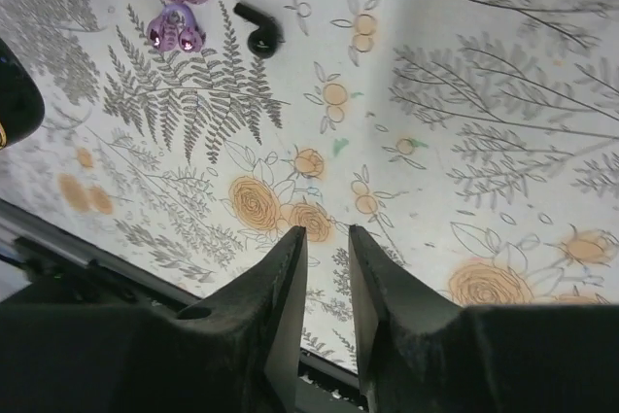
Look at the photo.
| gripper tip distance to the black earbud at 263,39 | 107 millimetres |
